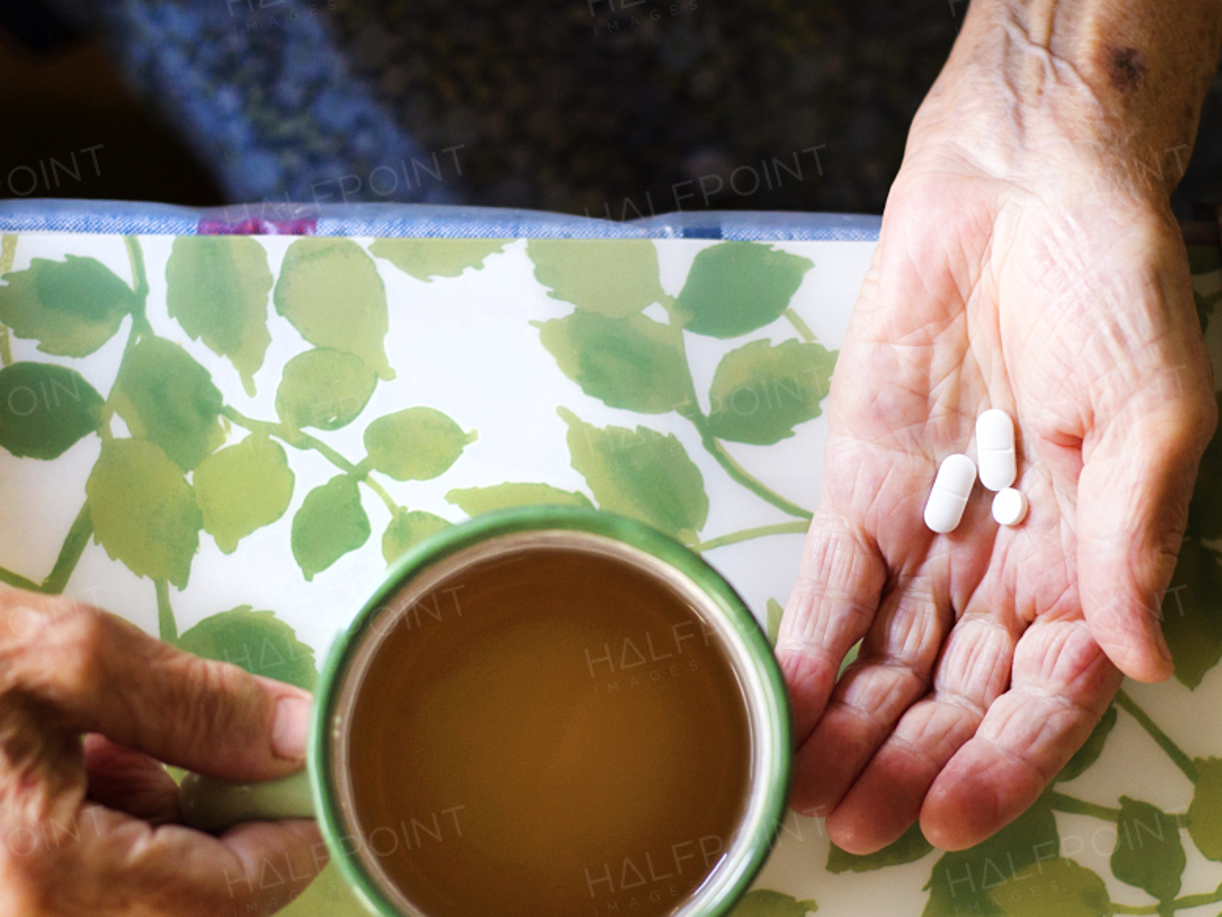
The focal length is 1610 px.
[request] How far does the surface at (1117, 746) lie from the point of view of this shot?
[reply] 41.2 centimeters
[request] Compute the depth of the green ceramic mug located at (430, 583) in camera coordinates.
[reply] 33.4 centimeters
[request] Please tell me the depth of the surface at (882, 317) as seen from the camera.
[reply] 41.2 centimeters
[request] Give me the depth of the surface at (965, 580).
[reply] 41.7 centimeters
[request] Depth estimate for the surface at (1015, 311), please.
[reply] 40.5 centimeters
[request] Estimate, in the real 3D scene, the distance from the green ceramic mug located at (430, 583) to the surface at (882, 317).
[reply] 15.0 centimeters
